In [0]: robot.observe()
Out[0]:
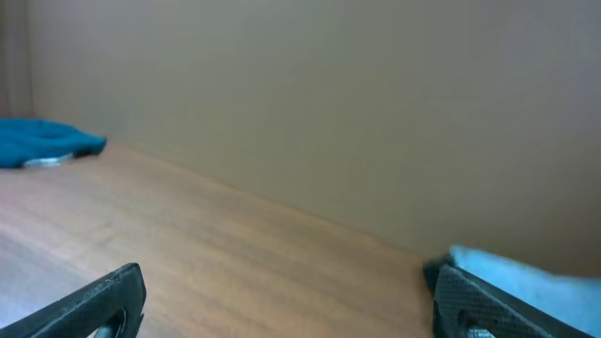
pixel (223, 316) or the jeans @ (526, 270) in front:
Pixel (223, 316)
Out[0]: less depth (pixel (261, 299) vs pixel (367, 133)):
Pixel (261, 299)
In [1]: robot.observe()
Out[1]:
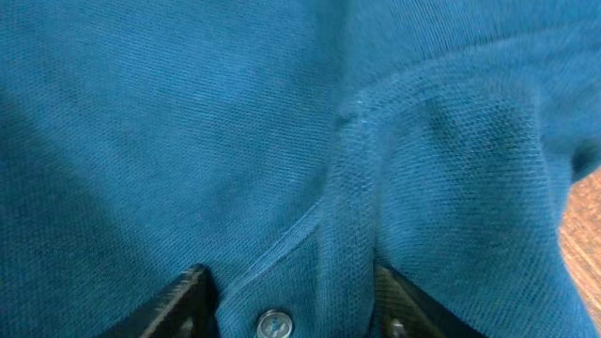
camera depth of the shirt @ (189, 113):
4.1in
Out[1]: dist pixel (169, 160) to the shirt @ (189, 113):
0.7in
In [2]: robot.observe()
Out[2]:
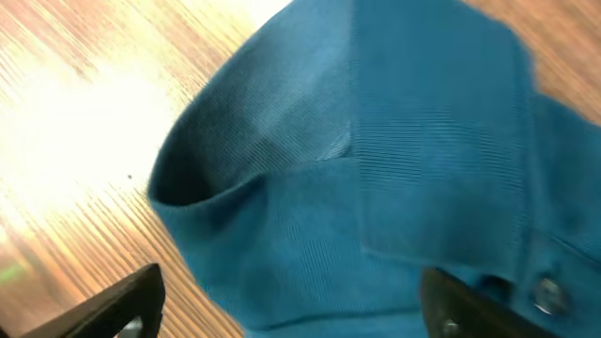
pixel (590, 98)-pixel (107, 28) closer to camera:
Pixel (590, 98)
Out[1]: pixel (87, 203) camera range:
3.8in
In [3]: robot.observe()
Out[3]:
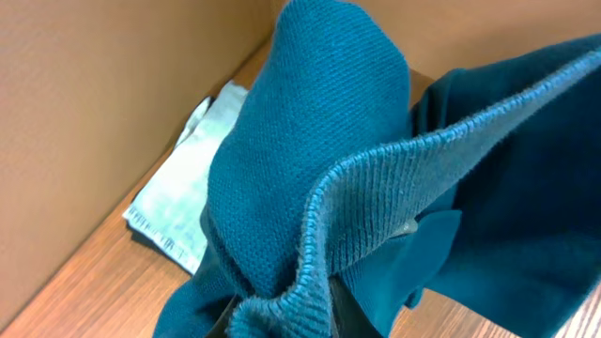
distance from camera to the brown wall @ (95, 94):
13.7in
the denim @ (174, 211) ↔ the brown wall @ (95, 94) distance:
6.5in
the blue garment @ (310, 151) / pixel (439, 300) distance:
14.9in
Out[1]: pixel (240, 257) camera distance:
3.6in
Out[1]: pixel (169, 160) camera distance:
4.0in
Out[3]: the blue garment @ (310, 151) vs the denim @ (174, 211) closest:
The blue garment
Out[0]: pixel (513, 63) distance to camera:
18.7in
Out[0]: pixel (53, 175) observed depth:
22.7in
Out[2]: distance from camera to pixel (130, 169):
8.9in
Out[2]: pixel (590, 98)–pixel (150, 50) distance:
10.1in
